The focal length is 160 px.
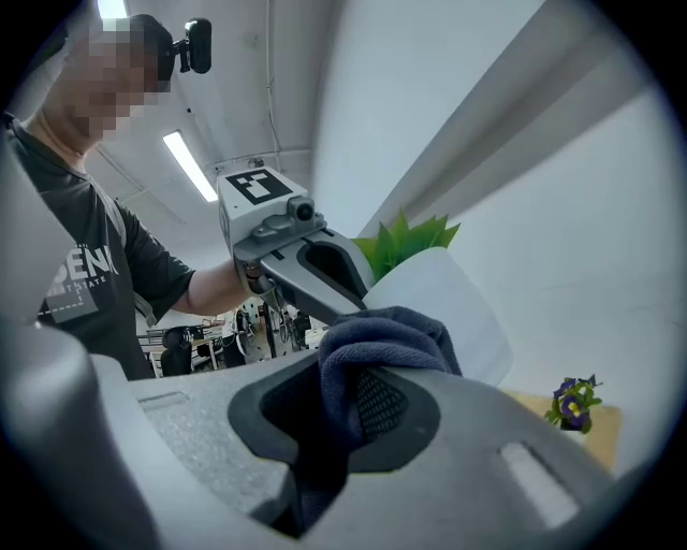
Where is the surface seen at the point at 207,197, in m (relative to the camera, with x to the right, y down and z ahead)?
(-1.878, -1.040, 1.789)

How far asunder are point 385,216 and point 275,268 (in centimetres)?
69.4

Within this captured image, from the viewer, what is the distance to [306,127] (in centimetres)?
151.9

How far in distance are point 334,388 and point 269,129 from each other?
2.338 meters

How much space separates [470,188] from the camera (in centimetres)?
37.9

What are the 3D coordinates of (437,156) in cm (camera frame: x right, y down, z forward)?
(27.6, -32.8, 36.7)

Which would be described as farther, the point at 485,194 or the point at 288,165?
the point at 288,165

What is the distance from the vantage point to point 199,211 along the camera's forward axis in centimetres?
227.8

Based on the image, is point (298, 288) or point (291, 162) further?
point (291, 162)

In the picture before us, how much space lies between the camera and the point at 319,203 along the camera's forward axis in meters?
1.859

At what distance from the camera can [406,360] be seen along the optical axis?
73 mm

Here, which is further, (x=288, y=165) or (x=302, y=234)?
(x=288, y=165)

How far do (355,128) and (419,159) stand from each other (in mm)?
505

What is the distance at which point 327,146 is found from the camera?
1.146m

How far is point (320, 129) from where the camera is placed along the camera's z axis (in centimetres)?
125.7

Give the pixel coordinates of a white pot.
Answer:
(440, 312)

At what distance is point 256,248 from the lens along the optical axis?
14.1 centimetres

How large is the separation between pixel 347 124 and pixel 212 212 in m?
2.961

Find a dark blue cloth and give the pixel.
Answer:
[377,342]
